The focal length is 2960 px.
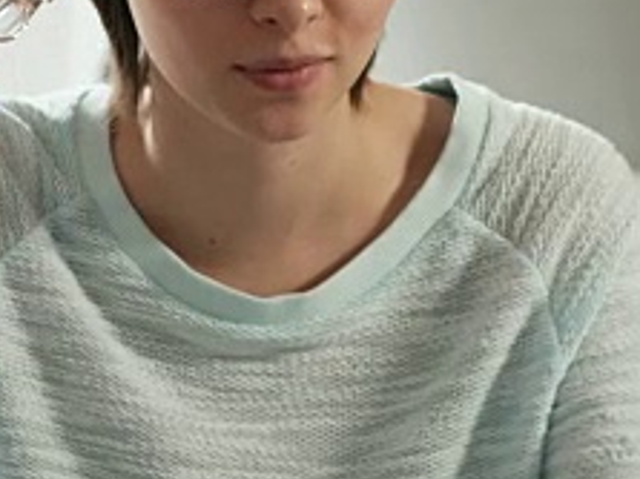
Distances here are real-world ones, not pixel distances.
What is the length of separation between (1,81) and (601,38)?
760 millimetres

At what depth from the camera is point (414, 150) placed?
2045mm

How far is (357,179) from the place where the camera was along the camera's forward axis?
2008 mm

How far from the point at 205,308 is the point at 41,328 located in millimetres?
110

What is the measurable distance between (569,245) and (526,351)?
3.2 inches

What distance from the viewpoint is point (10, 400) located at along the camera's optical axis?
6.40ft

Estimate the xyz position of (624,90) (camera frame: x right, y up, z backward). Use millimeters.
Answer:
(297, 146, -2916)

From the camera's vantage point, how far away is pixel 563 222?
1.99m

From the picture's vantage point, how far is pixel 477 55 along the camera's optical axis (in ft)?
9.65

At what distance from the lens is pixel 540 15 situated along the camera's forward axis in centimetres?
292

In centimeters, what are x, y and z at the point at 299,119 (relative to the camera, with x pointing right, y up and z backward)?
(-1, 8, -187)

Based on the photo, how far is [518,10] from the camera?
292cm

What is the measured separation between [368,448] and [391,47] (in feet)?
3.44

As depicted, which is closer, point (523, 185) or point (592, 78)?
point (523, 185)

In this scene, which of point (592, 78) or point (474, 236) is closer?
point (474, 236)

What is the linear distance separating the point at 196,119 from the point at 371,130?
127mm

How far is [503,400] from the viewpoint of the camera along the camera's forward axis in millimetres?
1963

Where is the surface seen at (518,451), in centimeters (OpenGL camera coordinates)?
(13, -14, -195)

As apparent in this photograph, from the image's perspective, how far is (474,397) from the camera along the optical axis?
77.1 inches

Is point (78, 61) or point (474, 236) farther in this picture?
point (78, 61)

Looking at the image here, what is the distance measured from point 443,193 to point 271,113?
0.18 meters
